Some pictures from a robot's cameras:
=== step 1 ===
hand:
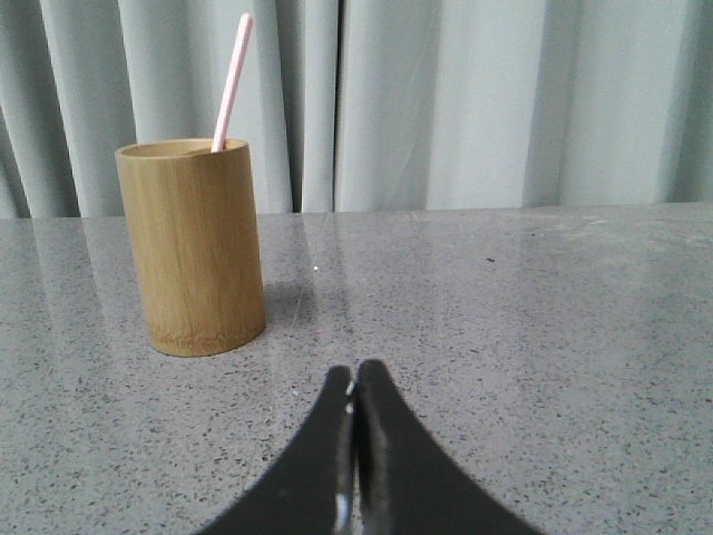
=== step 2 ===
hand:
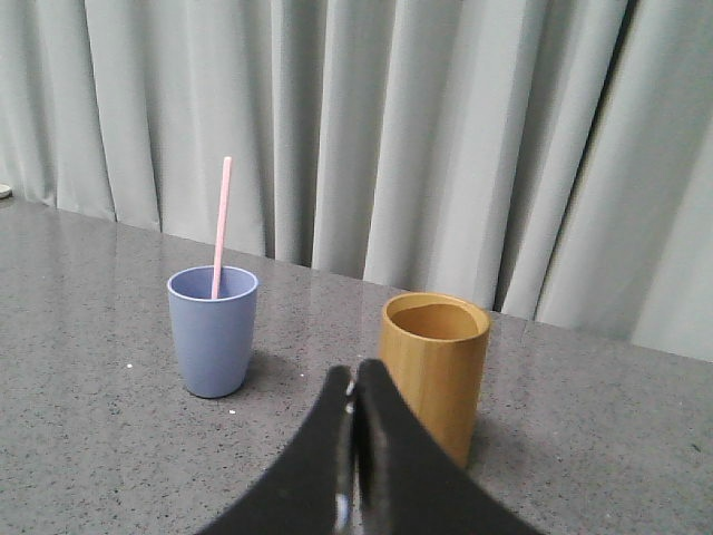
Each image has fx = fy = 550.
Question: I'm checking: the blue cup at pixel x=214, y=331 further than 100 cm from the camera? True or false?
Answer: False.

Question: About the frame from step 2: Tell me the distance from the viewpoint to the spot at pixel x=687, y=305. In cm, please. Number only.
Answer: 66.7

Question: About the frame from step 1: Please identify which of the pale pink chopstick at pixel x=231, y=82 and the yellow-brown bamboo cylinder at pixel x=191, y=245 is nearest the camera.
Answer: yellow-brown bamboo cylinder

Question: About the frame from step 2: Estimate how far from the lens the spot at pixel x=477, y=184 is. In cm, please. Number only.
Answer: 69.3

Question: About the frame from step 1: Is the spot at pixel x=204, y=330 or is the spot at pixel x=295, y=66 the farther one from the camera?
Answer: spot at pixel x=295, y=66

